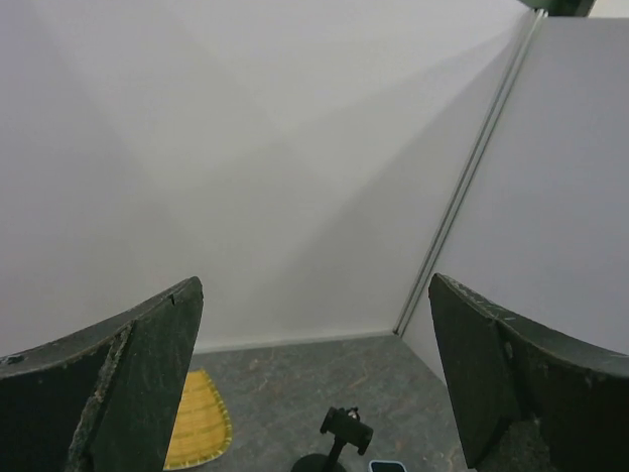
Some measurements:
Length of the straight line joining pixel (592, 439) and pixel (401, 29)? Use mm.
Best guess: 889 millimetres.
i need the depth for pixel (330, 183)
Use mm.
Looks like 897 millimetres.
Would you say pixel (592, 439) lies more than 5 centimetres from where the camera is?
yes
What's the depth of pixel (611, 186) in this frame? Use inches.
I'd estimate 31 inches.
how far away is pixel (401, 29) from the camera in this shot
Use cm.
Depth: 81 centimetres.
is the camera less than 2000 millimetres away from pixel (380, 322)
yes
